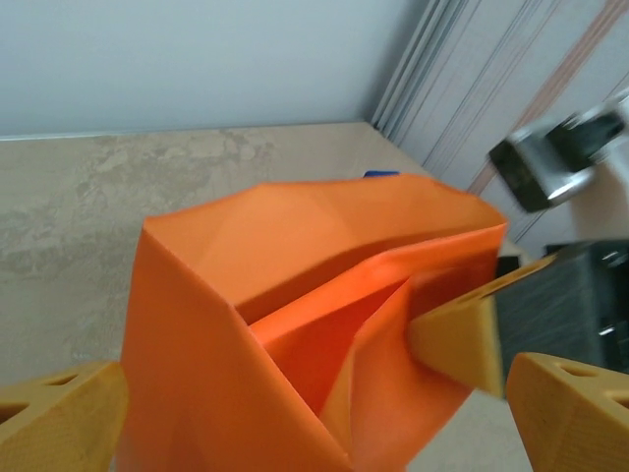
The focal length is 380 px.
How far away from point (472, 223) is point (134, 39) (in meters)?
0.500

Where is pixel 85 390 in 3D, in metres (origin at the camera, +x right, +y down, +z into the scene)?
(-0.047, 0.033, 0.079)

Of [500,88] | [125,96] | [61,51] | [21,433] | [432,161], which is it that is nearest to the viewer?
[21,433]

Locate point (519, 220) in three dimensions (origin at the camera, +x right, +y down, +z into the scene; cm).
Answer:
(37.8, -2.3, 68.9)

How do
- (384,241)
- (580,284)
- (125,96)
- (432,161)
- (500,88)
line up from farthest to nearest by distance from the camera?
(432,161) > (500,88) > (125,96) > (384,241) > (580,284)

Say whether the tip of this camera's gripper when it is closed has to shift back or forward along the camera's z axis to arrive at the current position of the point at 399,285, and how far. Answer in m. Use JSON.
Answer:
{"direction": "forward", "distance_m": 0.062}

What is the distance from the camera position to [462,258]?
0.172 m

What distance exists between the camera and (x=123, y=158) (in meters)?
0.447

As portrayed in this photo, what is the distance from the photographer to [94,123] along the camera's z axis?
0.532 meters

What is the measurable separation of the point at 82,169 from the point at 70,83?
150 mm

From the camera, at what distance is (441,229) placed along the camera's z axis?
17.4 centimetres

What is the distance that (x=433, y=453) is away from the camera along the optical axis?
12.19 inches

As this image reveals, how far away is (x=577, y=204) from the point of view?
0.613ft

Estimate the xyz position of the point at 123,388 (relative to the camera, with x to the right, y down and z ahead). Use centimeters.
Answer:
(-4.6, 3.9, 9.4)

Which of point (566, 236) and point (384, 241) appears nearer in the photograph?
point (384, 241)

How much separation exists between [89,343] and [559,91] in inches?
28.30

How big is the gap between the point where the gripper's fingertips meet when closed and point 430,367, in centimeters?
7.7

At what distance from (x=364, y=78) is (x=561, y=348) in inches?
30.88

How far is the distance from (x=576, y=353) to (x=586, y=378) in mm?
63

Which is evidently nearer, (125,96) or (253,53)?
(125,96)

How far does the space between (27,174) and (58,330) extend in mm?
190

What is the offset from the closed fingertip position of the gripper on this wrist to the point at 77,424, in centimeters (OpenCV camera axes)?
(-4.8, 0.4, -1.7)

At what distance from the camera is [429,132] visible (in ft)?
2.564

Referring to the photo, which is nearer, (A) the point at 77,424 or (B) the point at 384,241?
(A) the point at 77,424

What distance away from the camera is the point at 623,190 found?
0.163m

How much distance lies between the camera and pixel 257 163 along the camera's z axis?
53.7 cm

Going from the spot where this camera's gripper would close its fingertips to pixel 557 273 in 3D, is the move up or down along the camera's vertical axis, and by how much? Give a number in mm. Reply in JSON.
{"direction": "up", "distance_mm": 21}
